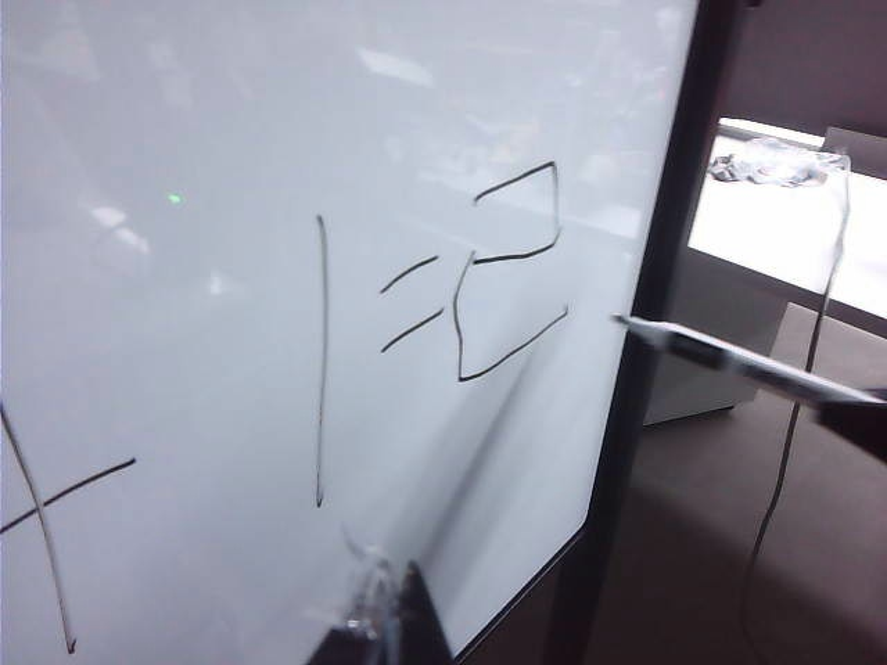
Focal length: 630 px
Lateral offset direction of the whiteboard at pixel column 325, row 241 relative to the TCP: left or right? The answer is left.
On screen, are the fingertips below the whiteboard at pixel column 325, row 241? Yes.
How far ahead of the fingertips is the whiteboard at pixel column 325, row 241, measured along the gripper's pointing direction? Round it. Around 14 cm to go.
